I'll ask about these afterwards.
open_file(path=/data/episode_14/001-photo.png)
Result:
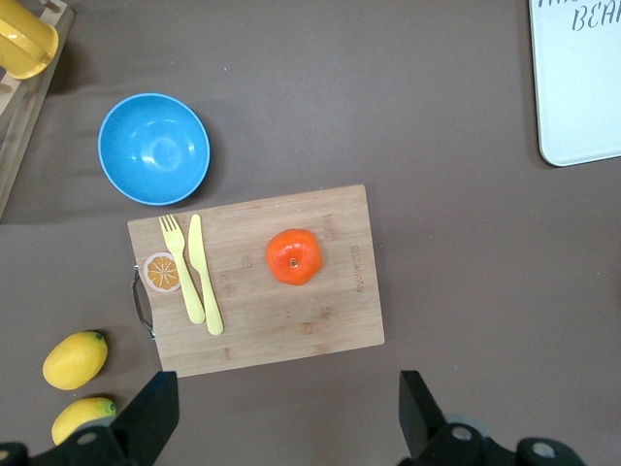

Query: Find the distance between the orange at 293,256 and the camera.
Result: 46.9 centimetres
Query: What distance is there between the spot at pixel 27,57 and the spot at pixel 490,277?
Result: 64.9 centimetres
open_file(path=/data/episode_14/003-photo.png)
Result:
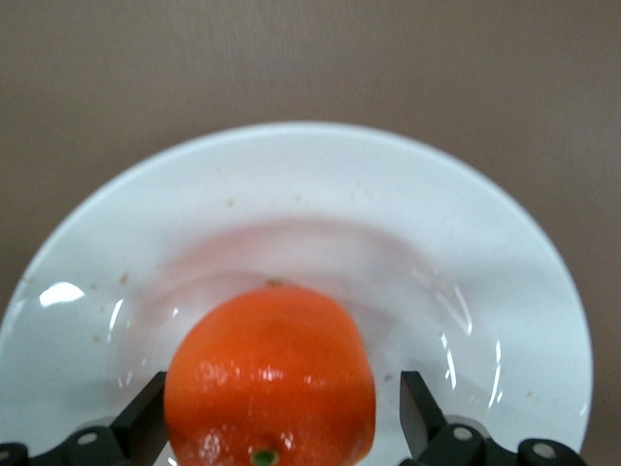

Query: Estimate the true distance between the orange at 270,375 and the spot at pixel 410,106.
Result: 11.4 centimetres
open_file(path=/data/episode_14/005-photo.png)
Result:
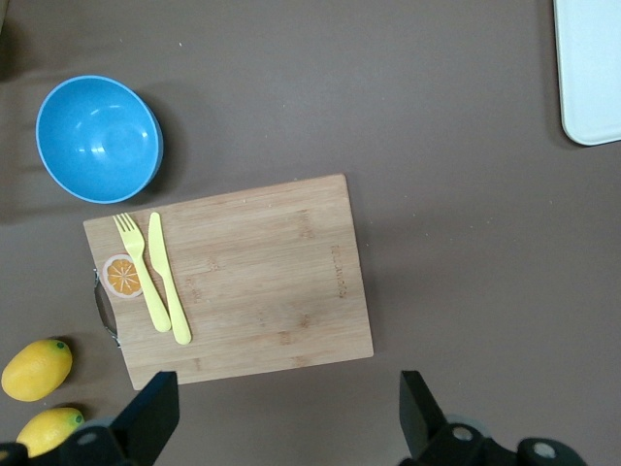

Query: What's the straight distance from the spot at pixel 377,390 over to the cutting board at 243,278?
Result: 23.9 centimetres
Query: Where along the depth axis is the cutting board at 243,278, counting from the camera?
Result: 46.8 centimetres
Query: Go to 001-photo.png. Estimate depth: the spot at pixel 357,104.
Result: 51.3 centimetres
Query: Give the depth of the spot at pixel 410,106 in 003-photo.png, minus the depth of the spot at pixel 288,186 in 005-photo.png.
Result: -29.4 centimetres
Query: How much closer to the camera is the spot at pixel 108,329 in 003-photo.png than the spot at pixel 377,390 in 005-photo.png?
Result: 36.1 centimetres
